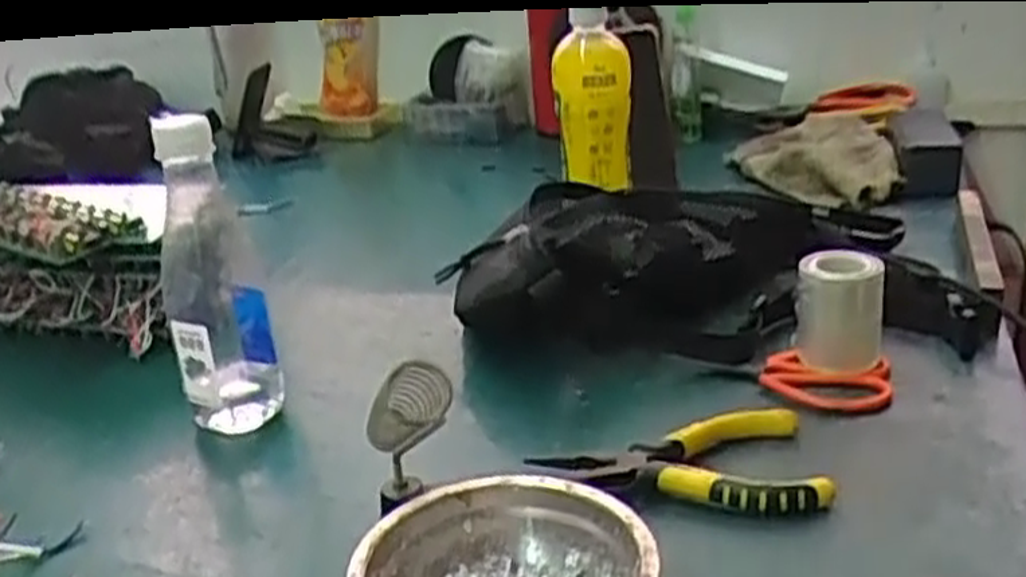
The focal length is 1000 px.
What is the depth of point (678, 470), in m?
0.523
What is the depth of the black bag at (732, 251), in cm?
67.2
